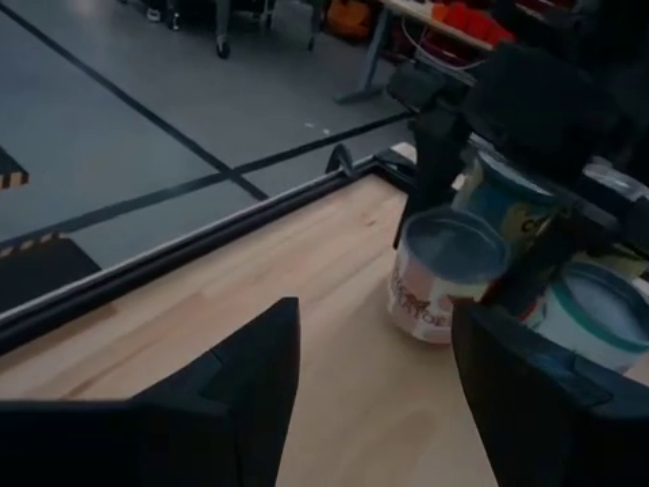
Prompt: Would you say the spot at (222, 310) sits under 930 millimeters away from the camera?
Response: Yes

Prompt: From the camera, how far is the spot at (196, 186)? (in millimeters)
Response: ~2055 millimeters

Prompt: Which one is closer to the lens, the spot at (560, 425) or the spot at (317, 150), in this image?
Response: The spot at (560, 425)

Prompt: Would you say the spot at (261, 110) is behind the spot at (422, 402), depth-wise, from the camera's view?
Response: Yes

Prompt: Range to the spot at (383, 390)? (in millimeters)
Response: ~245 millimeters

